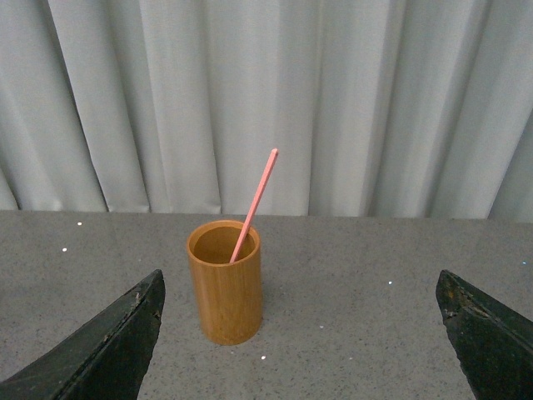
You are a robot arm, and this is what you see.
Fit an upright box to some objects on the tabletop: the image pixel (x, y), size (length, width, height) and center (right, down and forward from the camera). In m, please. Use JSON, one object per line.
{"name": "brown cup", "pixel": [229, 296], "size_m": [0.079, 0.078, 0.128], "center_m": [-0.047, 0.103, 0.397]}

